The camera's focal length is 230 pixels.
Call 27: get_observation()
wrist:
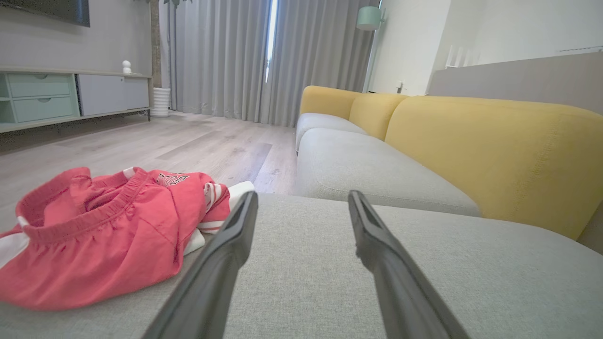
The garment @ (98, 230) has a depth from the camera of 0.7 feet.
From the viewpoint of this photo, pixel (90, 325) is 0.6 feet away.
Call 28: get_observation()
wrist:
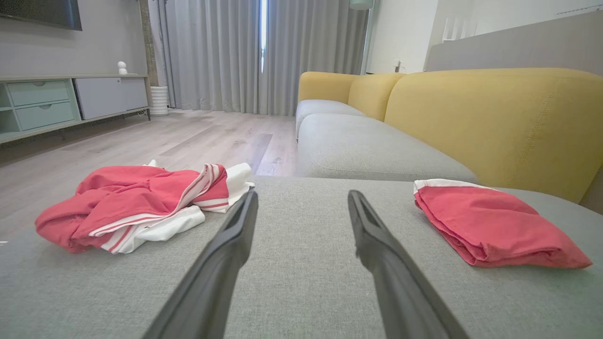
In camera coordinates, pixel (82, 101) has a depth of 5.7 feet.
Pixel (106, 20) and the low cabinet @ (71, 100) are 4.2 feet apart.
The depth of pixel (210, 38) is 10.8 feet.
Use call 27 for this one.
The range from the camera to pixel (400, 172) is 2.7 feet.
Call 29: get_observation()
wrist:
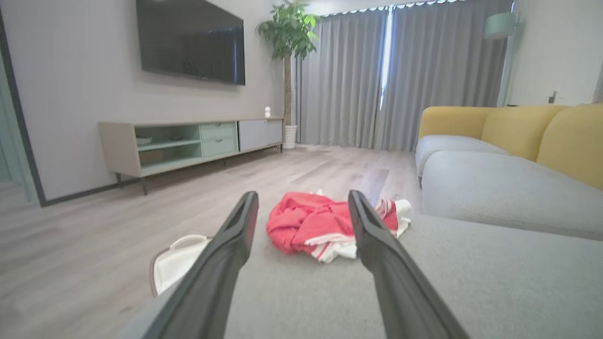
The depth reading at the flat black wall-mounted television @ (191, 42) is 6.6 feet.
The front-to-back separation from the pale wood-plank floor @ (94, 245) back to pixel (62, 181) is 1.4 feet.
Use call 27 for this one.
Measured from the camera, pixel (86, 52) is 6.7 feet away.
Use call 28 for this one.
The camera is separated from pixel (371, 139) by 3.0 feet.
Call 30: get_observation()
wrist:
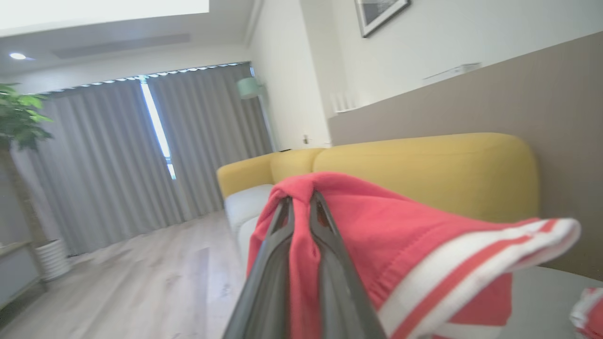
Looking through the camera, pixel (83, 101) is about 9.2 feet away.
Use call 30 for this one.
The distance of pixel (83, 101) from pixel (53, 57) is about 1.8 feet.
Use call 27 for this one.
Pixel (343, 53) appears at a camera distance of 11.3 feet.
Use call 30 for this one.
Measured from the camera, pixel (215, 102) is 11.1 feet away.
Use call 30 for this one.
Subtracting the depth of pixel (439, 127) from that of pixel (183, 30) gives 5.9 feet.
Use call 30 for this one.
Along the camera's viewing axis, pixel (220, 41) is 10.7 feet out.
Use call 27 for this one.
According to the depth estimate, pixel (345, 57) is 11.3 feet from the camera.
